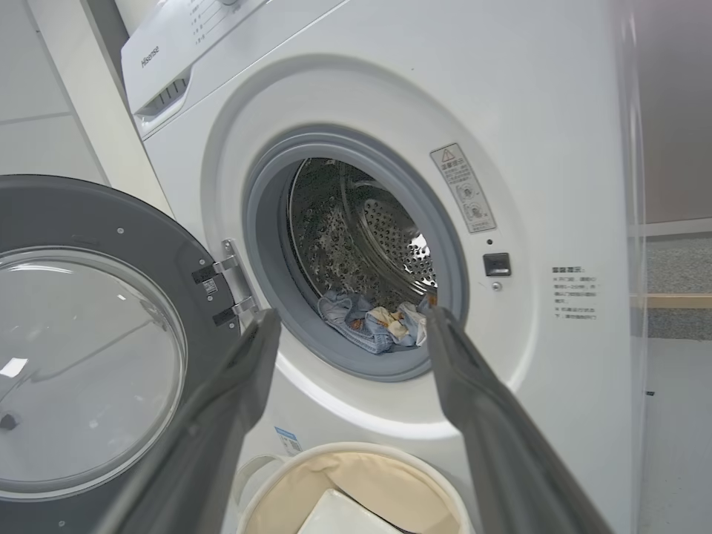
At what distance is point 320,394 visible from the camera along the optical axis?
594mm

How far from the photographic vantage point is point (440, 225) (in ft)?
1.152

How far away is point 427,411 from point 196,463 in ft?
1.479

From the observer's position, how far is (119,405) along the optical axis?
1.596ft

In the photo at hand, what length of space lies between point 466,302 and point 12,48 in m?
1.967

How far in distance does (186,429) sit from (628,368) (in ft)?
1.111

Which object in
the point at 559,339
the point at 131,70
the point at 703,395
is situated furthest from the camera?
the point at 703,395

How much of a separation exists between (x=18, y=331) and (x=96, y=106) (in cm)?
144.8

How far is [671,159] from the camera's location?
92.6 cm

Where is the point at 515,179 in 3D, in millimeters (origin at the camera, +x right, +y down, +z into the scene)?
(123, -67, 281)

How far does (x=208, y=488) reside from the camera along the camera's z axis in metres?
0.063

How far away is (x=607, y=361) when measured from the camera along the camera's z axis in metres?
0.297

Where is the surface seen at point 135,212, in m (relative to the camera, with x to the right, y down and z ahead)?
(-0.287, -0.071, 0.469)

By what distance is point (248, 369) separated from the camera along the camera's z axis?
0.085 metres

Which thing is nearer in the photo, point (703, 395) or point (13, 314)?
point (13, 314)

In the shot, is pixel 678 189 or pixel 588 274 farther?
pixel 678 189

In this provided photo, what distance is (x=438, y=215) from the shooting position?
34.8 centimetres

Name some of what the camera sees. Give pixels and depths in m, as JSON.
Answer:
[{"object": "hinge", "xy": [239, 280], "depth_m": 0.596}, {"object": "grey seal", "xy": [259, 244], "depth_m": 0.544}]
